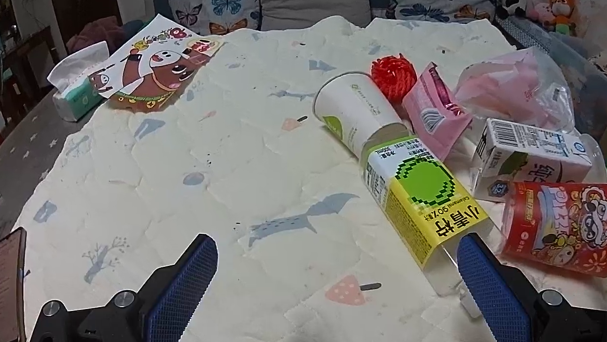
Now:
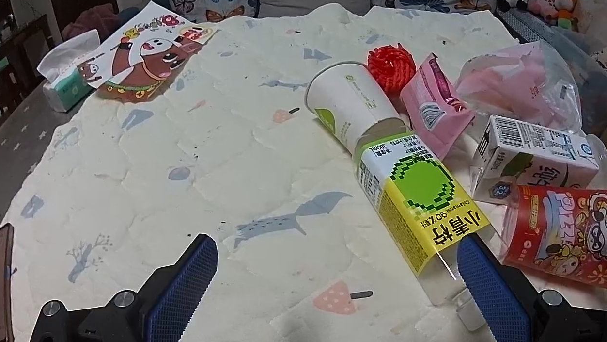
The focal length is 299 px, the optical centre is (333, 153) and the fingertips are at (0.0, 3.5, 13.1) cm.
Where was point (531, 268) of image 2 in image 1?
[529, 259]
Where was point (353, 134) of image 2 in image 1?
[360, 139]
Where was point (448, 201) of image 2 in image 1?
[449, 197]
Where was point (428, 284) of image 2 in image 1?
[432, 275]
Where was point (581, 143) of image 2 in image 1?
[574, 142]
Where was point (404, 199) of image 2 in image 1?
[408, 196]
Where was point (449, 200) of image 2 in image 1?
[450, 196]
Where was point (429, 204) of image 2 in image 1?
[431, 200]
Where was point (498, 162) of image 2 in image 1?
[495, 161]
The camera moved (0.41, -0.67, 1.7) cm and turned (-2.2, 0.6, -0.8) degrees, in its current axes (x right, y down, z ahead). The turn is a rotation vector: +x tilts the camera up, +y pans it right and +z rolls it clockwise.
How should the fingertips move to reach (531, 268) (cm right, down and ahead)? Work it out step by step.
Same point in image 1: (529, 259)
Lens distortion: too large to triangulate
Depth by eye ≈ 16.6 cm
Right of the camera ≈ 14.0 cm
Down from the camera ≈ 8.1 cm
From the fingertips = (right, down, depth) - fingertips = (14.0, 8.1, 16.6) - (0.0, 3.5, 13.1) = (14.0, 4.6, 3.5) cm
Would closing now pinch that exact spot? no
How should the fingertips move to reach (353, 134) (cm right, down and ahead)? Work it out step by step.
Same point in image 1: (360, 139)
Lens distortion: small
Corrected for the turn = (360, 139) rotated by (2.2, -0.6, 0.8) degrees = (357, 128)
Disparity in y = 128 - 134 = -6 px, too small to triangulate
Depth by eye ≈ 24.1 cm
Right of the camera = (x - centre x) * depth / focal length = (353 - 333) * 24.1 / 299 = 1.6 cm
Down from the camera = (y - centre y) * depth / focal length = (134 - 153) * 24.1 / 299 = -1.5 cm
From the fingertips = (right, down, depth) - fingertips = (1.6, -1.5, 24.1) - (0.0, 3.5, 13.1) = (1.6, -5.0, 11.0) cm
Would closing now pinch that exact spot? no
